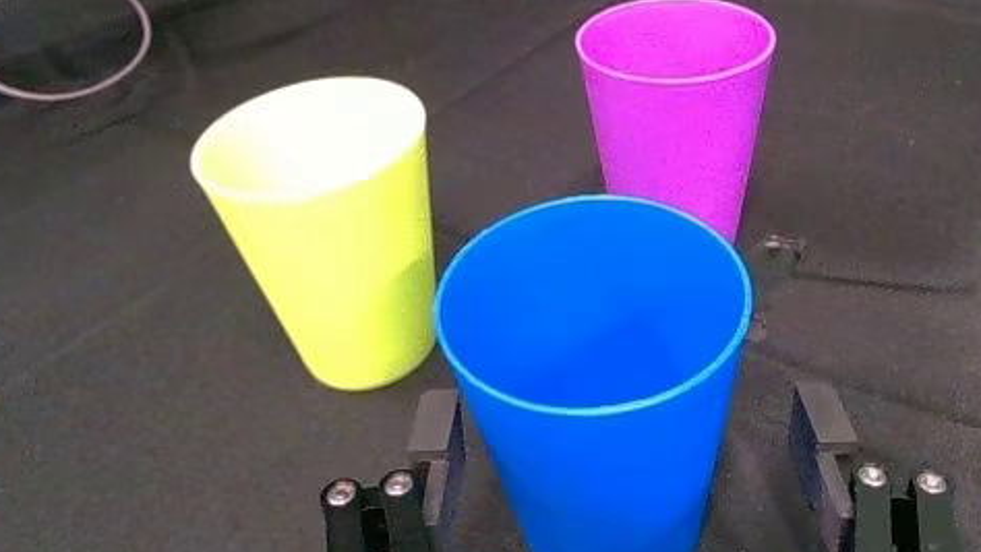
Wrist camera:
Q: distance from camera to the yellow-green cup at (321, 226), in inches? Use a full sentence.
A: From the lens, the yellow-green cup at (321, 226) is about 8.1in away.
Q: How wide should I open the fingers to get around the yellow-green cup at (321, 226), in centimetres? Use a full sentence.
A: The span of the yellow-green cup at (321, 226) from edge to edge is 5.4cm.
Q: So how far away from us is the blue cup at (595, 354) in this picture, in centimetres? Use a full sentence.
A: The depth of the blue cup at (595, 354) is 21.5cm.
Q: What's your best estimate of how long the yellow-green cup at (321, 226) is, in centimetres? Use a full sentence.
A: The object referred to as the yellow-green cup at (321, 226) is roughly 9.4cm long.
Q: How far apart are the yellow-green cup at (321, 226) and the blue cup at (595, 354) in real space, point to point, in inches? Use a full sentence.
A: The yellow-green cup at (321, 226) and the blue cup at (595, 354) are 3.1in apart.
